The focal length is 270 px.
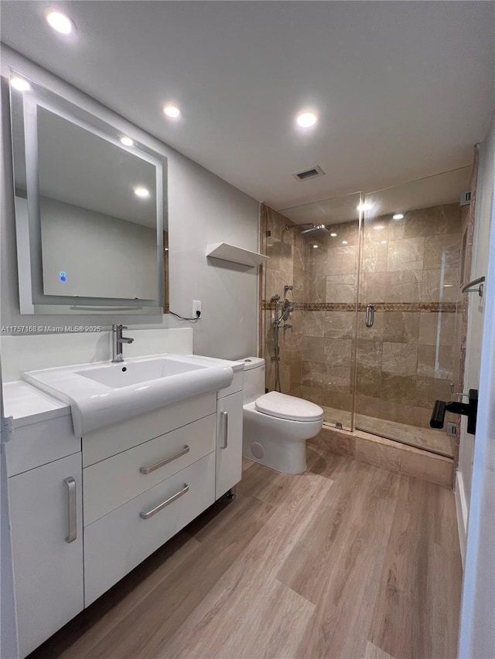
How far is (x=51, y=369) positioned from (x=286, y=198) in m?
2.15

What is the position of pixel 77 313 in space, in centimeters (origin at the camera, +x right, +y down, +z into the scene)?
(-81, -8, 131)

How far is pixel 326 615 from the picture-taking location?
104cm

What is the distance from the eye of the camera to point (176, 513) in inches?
48.0

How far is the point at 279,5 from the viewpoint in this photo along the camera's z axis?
0.91 meters

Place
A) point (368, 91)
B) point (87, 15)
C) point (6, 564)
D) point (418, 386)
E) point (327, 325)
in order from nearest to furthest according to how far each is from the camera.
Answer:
1. point (6, 564)
2. point (87, 15)
3. point (368, 91)
4. point (418, 386)
5. point (327, 325)

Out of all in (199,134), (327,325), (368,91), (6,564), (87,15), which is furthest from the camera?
(327,325)

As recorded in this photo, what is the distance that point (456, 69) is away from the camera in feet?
3.67

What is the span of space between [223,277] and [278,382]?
1.19 meters

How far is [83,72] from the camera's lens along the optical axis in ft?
3.83

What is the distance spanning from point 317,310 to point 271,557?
2.22m

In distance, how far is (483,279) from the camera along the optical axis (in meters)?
1.14

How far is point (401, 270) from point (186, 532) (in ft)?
8.58

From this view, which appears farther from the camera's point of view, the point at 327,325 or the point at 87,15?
the point at 327,325

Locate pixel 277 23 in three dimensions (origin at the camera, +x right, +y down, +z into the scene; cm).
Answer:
(10, -107, 96)

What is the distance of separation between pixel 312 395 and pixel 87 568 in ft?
7.77

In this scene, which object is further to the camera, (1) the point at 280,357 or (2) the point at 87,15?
(1) the point at 280,357

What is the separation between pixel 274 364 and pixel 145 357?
4.71ft

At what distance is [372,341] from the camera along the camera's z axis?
2.68 metres

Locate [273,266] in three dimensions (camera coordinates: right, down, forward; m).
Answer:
(0.25, -0.61, 2.63)

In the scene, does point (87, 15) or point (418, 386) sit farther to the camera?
point (418, 386)

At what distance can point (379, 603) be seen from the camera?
109cm

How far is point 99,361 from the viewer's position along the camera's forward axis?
1.37 metres
